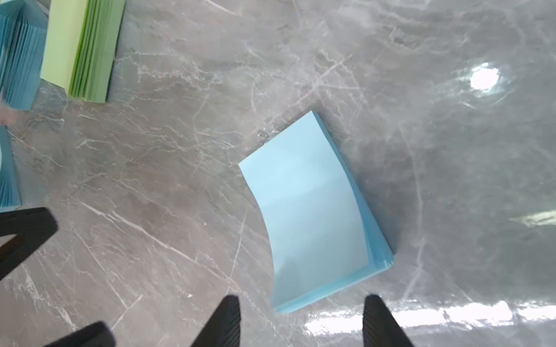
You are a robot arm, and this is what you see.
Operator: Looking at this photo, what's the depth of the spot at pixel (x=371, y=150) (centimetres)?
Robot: The depth of the spot at pixel (x=371, y=150) is 14.3 centimetres.
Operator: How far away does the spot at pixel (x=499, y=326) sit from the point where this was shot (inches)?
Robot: The distance between the lens and the spot at pixel (x=499, y=326) is 4.9 inches.
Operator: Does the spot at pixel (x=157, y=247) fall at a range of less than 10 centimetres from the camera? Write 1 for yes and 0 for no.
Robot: 0
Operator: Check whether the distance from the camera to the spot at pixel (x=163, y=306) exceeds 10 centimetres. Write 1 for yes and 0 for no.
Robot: 1
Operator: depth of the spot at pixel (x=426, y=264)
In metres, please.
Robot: From the lens, the spot at pixel (x=426, y=264) is about 0.137 metres away.
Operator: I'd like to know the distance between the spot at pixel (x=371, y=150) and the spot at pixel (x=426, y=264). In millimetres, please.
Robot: The vector from the spot at pixel (x=371, y=150) to the spot at pixel (x=426, y=264) has a length of 54 millimetres.
